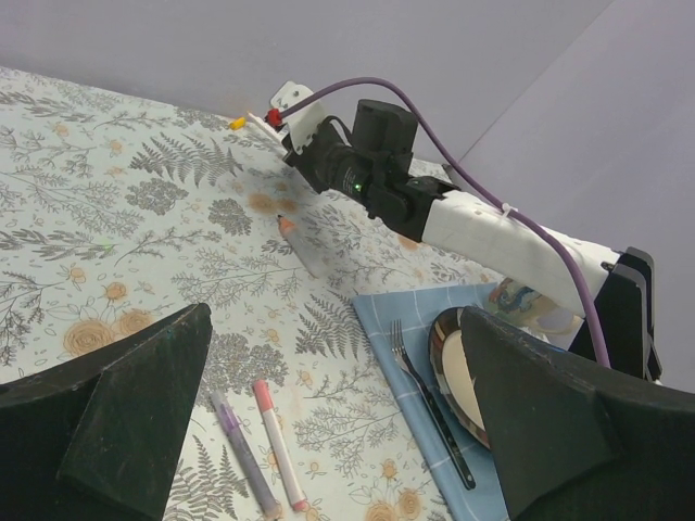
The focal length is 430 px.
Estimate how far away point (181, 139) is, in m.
0.59
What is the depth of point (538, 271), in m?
0.41
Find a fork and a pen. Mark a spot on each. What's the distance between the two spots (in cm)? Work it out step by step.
Fork: at (396, 330), depth ≈ 57.0 cm
Pen: at (256, 488), depth ≈ 36.8 cm
Gap across the image ≈ 18.4 cm
Depth gap = 57.0 - 36.8 = 20.2 cm
Distance = √(gap across the image² + depth gap²) = √(18.4² + 20.2²) = 27.3 cm
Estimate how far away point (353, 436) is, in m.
0.45
